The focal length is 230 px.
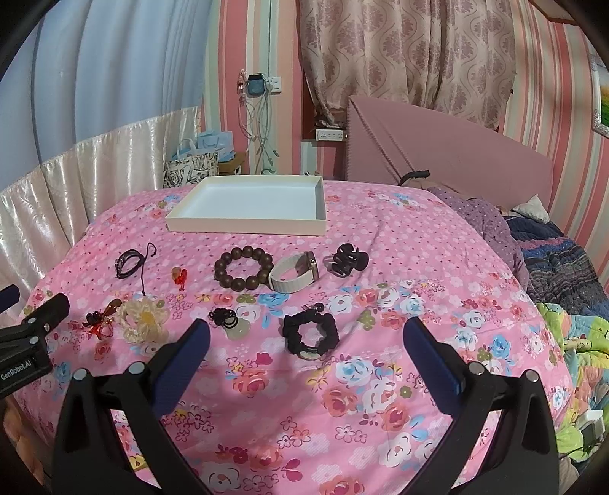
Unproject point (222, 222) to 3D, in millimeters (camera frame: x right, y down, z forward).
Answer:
(-156, -53, 425)

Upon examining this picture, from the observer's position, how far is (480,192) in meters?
1.198

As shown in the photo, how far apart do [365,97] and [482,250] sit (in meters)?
0.973

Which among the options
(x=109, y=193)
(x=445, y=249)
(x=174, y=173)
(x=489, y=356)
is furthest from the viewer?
(x=174, y=173)

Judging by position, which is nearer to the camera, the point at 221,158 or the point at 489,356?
the point at 489,356

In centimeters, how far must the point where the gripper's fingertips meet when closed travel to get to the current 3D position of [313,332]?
15.4

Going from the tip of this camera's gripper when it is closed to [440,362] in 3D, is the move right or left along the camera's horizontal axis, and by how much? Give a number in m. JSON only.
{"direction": "right", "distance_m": 0.050}

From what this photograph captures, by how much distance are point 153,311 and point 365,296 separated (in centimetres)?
29.6

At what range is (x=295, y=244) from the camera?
418mm

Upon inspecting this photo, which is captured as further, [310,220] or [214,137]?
[214,137]

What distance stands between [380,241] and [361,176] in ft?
2.743

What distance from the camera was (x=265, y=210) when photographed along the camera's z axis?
51.7 centimetres

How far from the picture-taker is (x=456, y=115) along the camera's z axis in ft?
3.480

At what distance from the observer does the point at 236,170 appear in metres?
1.132

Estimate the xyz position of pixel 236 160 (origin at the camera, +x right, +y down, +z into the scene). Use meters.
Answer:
(-0.335, -0.434, 1.049)

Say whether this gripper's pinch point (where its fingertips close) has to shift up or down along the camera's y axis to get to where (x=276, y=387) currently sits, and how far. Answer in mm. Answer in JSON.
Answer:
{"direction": "down", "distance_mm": 104}

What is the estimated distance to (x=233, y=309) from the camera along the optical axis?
0.959ft

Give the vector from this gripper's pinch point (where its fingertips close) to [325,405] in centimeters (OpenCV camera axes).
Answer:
(1.9, 11.7, 6.6)

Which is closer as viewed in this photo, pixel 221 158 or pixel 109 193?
pixel 109 193

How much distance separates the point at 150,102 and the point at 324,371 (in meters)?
0.884

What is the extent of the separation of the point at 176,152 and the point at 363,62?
105.1 centimetres

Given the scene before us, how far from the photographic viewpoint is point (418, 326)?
0.095 meters

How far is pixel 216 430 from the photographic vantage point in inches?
6.39

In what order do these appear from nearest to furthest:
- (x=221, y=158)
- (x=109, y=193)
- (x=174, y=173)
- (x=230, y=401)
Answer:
1. (x=230, y=401)
2. (x=109, y=193)
3. (x=174, y=173)
4. (x=221, y=158)

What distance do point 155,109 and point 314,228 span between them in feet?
2.282

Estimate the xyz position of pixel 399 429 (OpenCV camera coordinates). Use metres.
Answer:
(0.093, 0.177, 0.167)

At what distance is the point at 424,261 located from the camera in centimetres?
38.0
